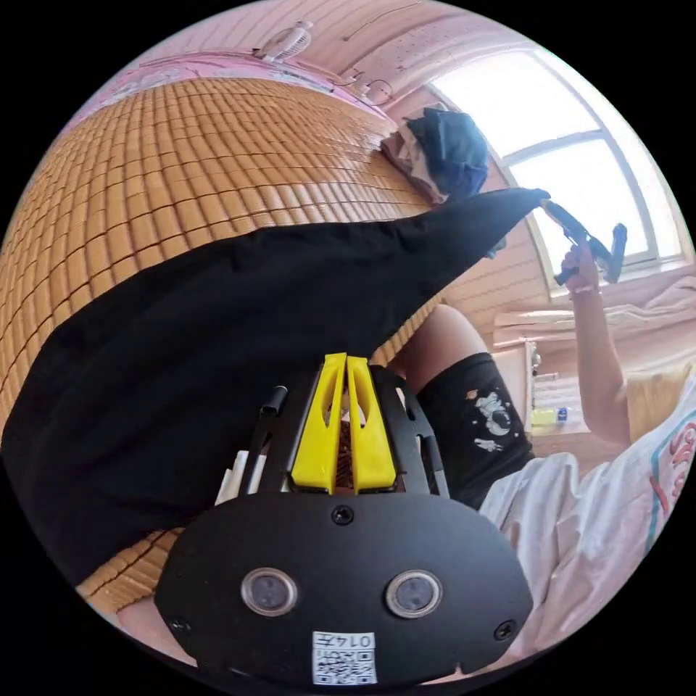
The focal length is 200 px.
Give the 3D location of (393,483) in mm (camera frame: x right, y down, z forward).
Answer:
(14, 43, 60)

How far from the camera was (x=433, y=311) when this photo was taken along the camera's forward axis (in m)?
0.38

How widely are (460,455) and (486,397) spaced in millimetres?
95

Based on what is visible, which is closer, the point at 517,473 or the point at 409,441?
the point at 409,441

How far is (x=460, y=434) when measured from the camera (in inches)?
9.56

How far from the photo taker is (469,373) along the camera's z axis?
11.31 inches

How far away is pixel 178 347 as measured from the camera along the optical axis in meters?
0.12

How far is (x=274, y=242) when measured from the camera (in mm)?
168

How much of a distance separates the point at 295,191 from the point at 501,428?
0.42 meters

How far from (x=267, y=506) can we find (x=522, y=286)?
1.71 m

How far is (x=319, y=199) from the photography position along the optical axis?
224 millimetres

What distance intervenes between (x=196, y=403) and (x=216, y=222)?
16.2 cm

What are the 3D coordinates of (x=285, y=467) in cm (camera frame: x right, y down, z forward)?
(-2.2, 3.8, 6.1)

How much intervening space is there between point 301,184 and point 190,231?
0.534 ft

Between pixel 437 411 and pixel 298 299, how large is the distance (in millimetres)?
240

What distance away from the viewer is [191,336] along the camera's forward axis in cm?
12.2

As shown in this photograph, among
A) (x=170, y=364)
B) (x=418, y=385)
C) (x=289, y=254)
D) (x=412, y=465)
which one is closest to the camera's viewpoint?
(x=412, y=465)

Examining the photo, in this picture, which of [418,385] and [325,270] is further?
[418,385]

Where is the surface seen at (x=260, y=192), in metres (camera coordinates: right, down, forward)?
(-0.102, -0.184, 0.173)

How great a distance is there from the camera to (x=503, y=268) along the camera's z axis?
114.6 centimetres

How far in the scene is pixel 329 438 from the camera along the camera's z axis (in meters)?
0.07

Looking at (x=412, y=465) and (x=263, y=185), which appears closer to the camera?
(x=412, y=465)

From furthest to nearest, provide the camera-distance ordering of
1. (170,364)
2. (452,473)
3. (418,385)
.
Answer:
(418,385) → (452,473) → (170,364)
